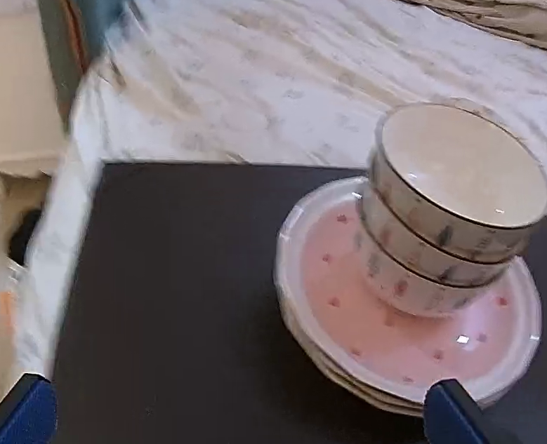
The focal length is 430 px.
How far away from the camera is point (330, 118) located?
0.50 meters

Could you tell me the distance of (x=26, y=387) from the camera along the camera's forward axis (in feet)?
0.28

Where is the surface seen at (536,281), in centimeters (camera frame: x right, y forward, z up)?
(25.2, 35.4, -5.1)

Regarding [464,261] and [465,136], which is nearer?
[464,261]

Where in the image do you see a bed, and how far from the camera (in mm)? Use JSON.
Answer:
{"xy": [376, 87], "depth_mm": 565}

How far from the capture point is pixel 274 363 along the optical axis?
273 mm

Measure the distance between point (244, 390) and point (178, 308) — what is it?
77 millimetres

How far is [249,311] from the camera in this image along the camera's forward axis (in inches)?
11.82

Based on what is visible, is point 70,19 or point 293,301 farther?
point 70,19

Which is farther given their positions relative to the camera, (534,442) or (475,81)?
(475,81)

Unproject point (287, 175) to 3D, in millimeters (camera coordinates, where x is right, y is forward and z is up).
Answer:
(14, 417, 46)

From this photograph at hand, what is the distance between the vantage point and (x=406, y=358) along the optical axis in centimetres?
26.2

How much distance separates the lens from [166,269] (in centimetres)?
31.9

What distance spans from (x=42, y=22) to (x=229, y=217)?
1.358 ft

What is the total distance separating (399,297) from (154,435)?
0.17m

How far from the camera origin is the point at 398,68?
0.63 meters

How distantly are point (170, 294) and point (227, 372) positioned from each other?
0.07m

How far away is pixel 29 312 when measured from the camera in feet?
0.93
